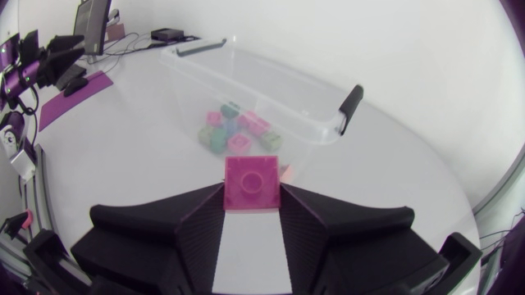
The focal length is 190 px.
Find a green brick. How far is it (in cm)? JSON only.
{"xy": [271, 139], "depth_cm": 20.3}
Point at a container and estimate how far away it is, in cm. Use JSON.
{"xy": [259, 109], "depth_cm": 17.0}
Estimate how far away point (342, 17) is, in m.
0.497
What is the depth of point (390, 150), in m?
0.417
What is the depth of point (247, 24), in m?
0.734
